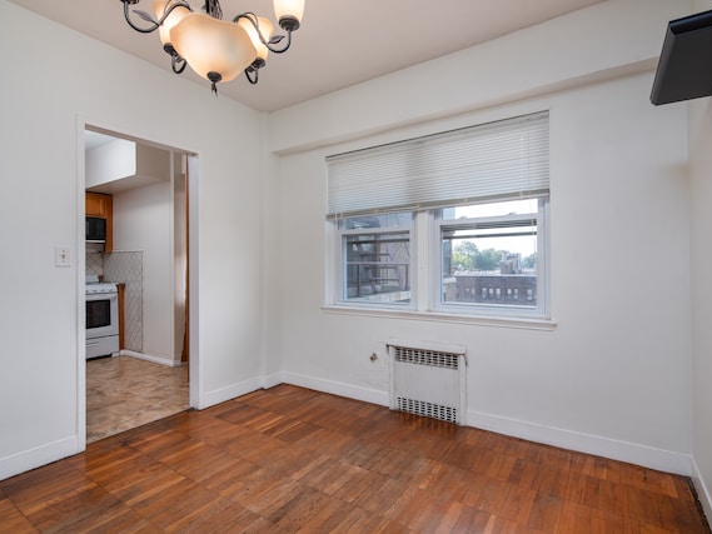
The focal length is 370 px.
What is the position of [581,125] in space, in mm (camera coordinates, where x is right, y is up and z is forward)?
(1465, 919, 2368)

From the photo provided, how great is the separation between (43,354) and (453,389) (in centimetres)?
276

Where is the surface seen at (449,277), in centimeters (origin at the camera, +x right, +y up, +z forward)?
(77, -8, 303)

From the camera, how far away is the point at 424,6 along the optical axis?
7.41 ft

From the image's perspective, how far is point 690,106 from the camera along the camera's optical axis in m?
2.00

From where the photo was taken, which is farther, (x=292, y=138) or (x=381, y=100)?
(x=292, y=138)

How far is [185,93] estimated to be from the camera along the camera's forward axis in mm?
3163

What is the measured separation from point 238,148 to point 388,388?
2.61 meters

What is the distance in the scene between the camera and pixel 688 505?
1814 mm

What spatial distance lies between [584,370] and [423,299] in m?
1.24

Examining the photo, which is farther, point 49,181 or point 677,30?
point 49,181

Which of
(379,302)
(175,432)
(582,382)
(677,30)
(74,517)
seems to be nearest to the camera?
(677,30)

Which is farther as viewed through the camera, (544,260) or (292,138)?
(292,138)

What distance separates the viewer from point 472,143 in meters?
2.80

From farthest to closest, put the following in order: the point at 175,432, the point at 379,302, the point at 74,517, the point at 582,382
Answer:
1. the point at 379,302
2. the point at 175,432
3. the point at 582,382
4. the point at 74,517

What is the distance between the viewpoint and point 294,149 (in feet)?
12.2

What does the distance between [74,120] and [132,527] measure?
2.44 m

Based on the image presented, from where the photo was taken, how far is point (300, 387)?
376cm

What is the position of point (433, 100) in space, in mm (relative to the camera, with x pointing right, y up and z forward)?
(593, 1266, 2812)

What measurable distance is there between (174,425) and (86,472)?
0.68 m

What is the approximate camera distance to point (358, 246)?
359 cm

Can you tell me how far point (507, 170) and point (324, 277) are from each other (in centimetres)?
186

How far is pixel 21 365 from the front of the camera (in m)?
2.31
